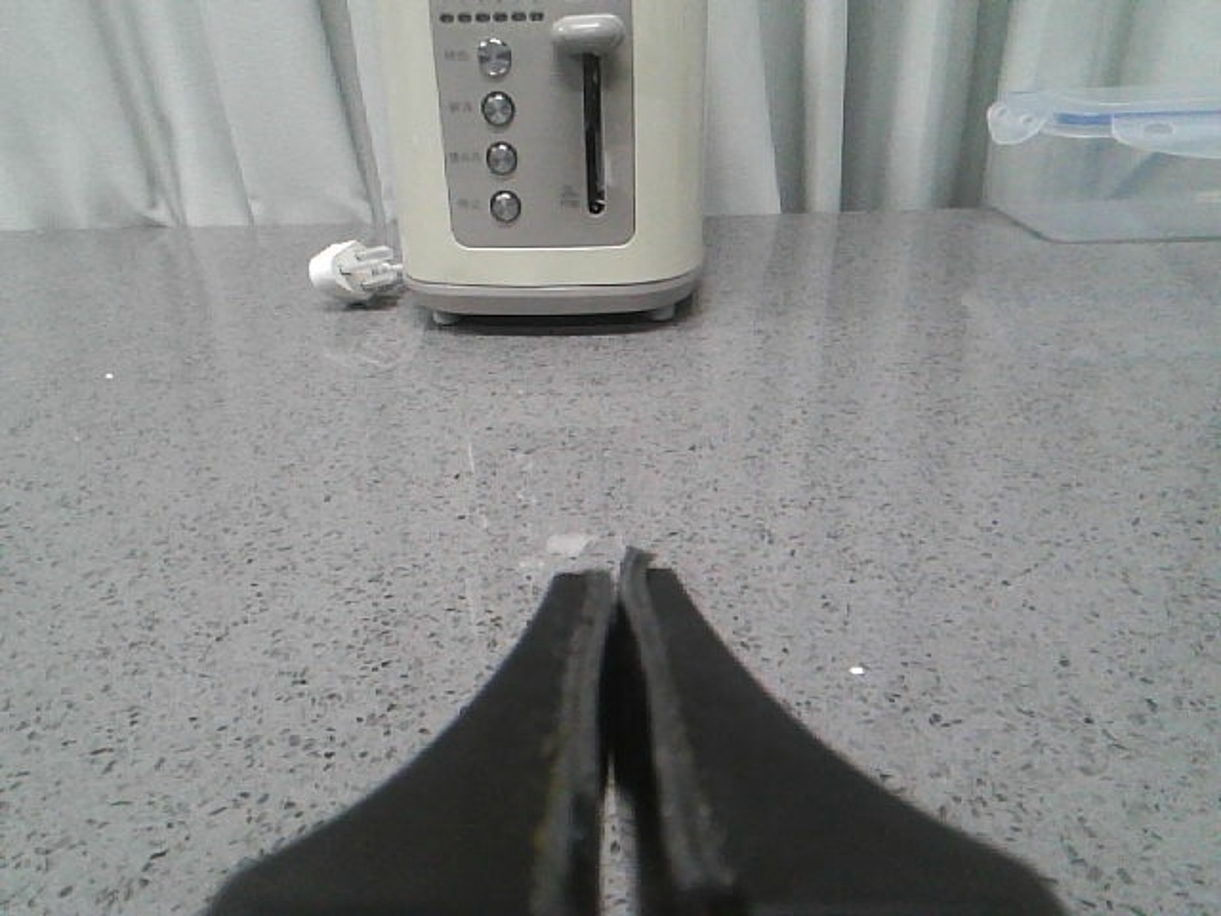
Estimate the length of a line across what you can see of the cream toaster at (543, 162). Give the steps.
Actual size ≈ 13.9 cm
Opposite edges: (393, 162), (703, 162)
Apparent size = 703 - 393 = 310 px
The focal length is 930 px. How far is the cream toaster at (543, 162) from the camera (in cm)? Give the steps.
Depth = focal length × actual size / apparent size = 930 × 13.9 / 310 = 41.7 cm
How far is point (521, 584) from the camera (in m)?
0.262
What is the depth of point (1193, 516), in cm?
28.6
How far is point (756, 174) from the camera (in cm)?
66.0
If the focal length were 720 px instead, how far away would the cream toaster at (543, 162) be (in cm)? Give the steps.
Depth = focal length × actual size / apparent size = 720 × 13.9 / 310 = 32.3 cm
